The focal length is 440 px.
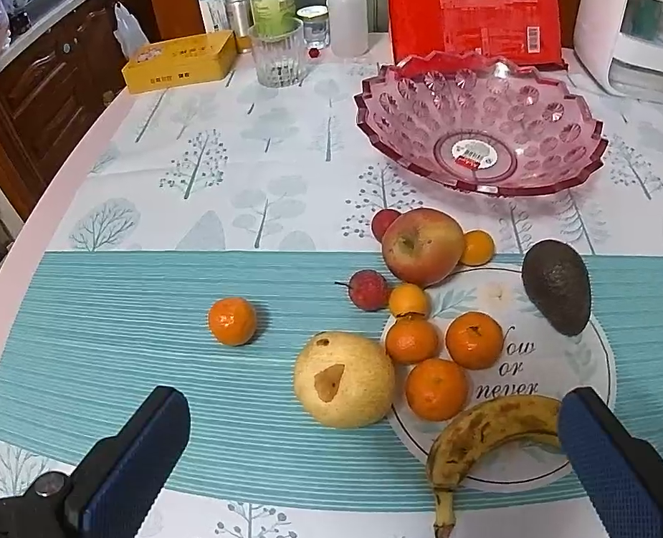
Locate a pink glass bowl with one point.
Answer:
[482,127]

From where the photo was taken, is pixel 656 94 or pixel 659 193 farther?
pixel 656 94

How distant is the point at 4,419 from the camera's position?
331 mm

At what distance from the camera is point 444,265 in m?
0.345

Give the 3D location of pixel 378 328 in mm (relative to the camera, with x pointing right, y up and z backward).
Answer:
(39, -49, -362)

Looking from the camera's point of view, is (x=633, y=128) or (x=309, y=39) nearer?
(x=633, y=128)

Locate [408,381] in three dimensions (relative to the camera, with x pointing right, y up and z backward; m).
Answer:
(0.054, -0.081, -0.306)

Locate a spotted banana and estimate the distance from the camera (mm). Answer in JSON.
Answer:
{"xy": [485, 443], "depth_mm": 271}

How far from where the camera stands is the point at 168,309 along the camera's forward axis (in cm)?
39.2

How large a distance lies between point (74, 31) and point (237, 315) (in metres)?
1.655

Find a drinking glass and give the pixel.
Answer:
(276, 56)

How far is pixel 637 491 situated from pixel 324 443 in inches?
10.59

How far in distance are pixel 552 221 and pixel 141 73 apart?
655 mm

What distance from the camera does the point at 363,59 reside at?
0.648m

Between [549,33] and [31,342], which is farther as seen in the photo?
[549,33]

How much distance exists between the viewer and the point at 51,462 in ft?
1.002

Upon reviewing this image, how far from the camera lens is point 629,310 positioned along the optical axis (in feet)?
1.130

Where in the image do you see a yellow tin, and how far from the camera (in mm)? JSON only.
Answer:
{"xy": [180, 63], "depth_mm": 625}

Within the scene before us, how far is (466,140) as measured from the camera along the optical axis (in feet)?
1.633

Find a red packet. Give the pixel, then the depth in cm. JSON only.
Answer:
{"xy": [474, 21], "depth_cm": 53.1}

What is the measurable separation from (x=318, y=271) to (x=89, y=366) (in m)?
0.237

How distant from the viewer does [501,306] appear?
1.194 ft

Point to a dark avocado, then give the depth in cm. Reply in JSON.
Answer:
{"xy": [557, 287], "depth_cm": 31.9}
